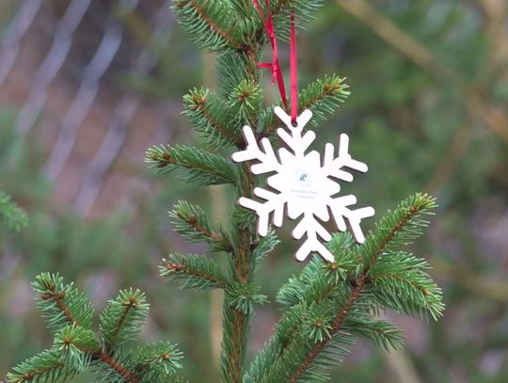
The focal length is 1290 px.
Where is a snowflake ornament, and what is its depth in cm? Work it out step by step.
Location: (304, 185)
Edge pixels: (249, 127), (358, 242)
Span in the image = sqrt((358 - 249)**2 + (242 - 127)**2) = 158 px
True span ~ 8.5 cm
Depth = focal length * true span / span in the image = 1290 * 8.5 / 158 = 69.4 cm
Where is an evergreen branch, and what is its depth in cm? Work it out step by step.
Location: (192, 165)
Edge pixels: (147, 153), (236, 176)
Span in the image = sqrt((236 - 147)**2 + (176 - 153)**2) = 92 px
True span ~ 5.0 cm
Depth = focal length * true span / span in the image = 1290 * 5.0 / 92 = 70.1 cm
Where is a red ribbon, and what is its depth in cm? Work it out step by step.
Location: (293, 72)
Edge pixels: (293, 12), (294, 122)
Span in the image = sqrt((294 - 293)**2 + (122 - 12)**2) = 110 px
True span ~ 6.2 cm
Depth = focal length * true span / span in the image = 1290 * 6.2 / 110 = 72.7 cm
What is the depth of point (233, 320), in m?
0.70
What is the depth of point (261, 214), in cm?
66.7
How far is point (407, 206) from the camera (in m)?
0.67
